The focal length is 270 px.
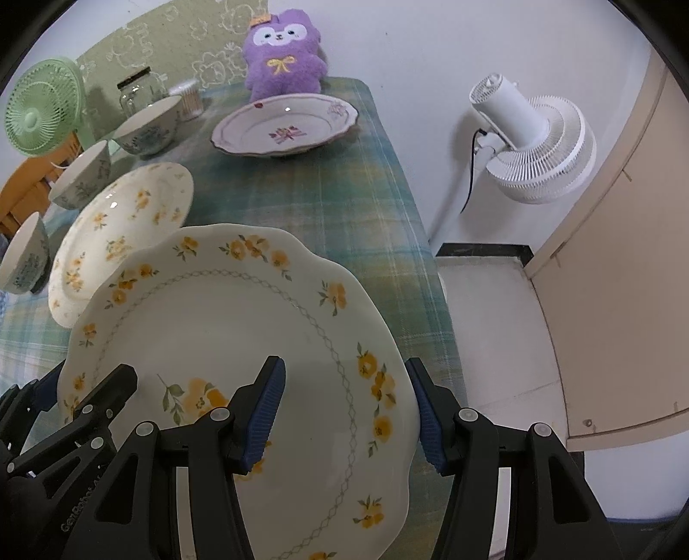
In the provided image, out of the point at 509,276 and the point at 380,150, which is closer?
the point at 380,150

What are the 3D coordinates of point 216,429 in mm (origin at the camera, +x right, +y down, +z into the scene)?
(-38, 41, 67)

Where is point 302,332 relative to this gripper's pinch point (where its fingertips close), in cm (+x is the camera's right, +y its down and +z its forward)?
(-2.1, -1.8, -0.2)

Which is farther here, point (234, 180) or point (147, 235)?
point (234, 180)

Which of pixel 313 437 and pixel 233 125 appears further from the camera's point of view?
pixel 233 125

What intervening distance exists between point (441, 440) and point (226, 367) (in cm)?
11.2

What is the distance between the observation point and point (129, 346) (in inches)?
4.91

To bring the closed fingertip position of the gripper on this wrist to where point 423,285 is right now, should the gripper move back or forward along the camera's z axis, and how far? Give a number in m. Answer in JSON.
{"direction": "forward", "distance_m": 0.058}

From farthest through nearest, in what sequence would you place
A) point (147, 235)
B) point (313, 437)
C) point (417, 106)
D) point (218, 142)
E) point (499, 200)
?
point (499, 200), point (417, 106), point (218, 142), point (147, 235), point (313, 437)

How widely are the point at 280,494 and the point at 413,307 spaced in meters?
0.14

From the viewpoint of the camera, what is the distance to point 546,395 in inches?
31.53

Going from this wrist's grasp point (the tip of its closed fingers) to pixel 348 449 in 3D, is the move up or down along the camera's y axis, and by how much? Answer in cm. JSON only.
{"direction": "down", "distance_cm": 3.1}

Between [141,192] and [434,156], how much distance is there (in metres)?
0.68

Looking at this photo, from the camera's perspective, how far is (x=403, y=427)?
0.09 meters

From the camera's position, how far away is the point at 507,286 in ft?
3.36

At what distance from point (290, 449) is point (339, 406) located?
0.03 m

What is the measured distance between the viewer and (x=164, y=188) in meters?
0.21

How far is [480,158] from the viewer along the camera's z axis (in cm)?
44.8

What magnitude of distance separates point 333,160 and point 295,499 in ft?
0.95

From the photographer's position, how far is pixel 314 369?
0.12 meters

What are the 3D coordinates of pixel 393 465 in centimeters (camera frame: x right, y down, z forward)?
(2.0, 6.5, 8.5)

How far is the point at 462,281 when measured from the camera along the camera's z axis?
40.82 inches

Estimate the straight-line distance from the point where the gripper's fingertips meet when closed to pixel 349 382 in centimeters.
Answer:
1.7

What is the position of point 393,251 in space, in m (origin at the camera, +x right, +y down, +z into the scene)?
(0.039, -0.033, 0.201)

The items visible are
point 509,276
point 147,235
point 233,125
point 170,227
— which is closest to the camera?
point 170,227

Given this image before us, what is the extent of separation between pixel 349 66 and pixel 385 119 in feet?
0.54

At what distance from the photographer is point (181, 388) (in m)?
0.12
